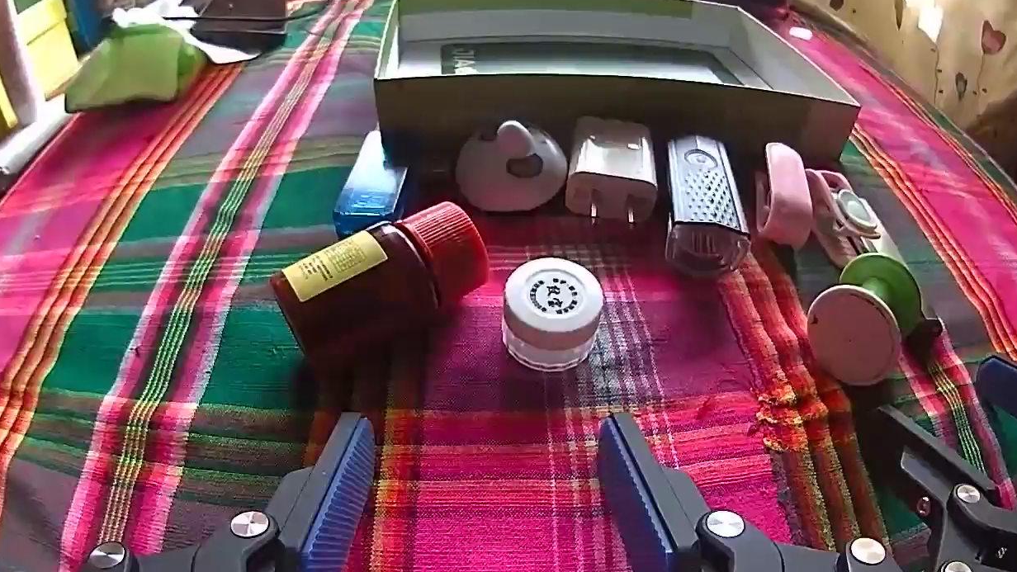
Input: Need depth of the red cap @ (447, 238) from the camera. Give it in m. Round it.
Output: 0.13 meters
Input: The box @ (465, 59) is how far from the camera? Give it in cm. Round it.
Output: 28 centimeters
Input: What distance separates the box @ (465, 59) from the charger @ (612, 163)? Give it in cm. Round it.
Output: 15 centimeters
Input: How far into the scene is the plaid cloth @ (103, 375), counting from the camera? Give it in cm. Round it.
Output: 14 centimeters
